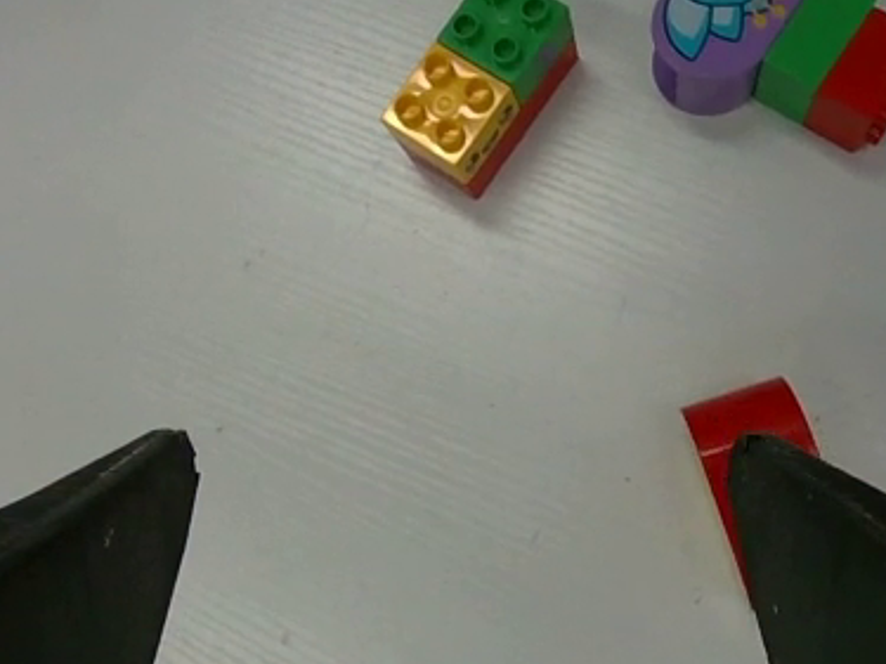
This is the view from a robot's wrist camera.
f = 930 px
To move the view from the red lego at [880, 67] over to the green brick at [506, 29], should the camera pan right or left?
left
If the image were flipped horizontally, which would be further left, the green brick at [506, 29] or the red lego at [880, 67]?
the red lego
